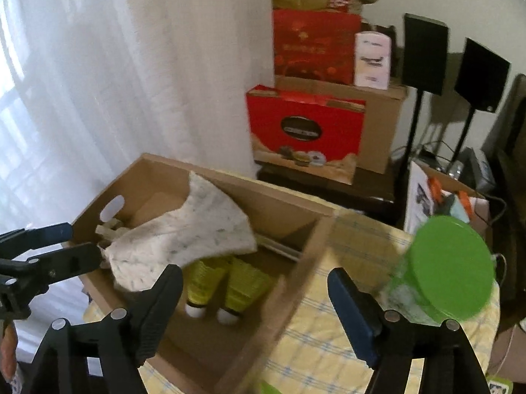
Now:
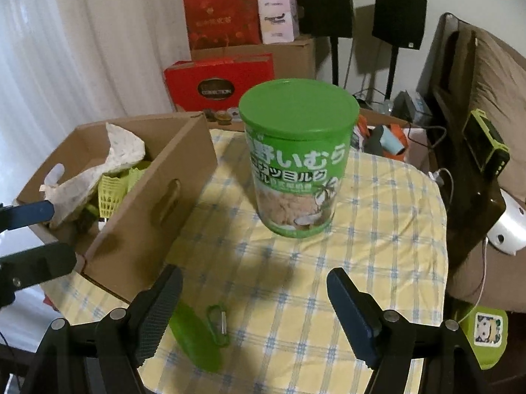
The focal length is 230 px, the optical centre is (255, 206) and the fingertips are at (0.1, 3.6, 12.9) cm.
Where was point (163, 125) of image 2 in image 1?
[280, 208]
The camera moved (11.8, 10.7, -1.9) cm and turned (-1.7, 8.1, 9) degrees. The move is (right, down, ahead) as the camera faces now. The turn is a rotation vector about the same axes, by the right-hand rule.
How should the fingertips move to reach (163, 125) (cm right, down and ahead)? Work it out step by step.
Match in image 1: (280, 208)
Lens distortion: too large to triangulate
Depth by eye ≈ 29.6 cm
Right of the camera ≈ -13.3 cm
Down from the camera ≈ -11.6 cm
Offset = (right, down, depth) − fingertips = (-13.3, -11.6, 29.6) − (0.1, 3.6, 12.9) = (-13.4, -15.2, 16.7) cm
Would closing now pinch that exact spot? no
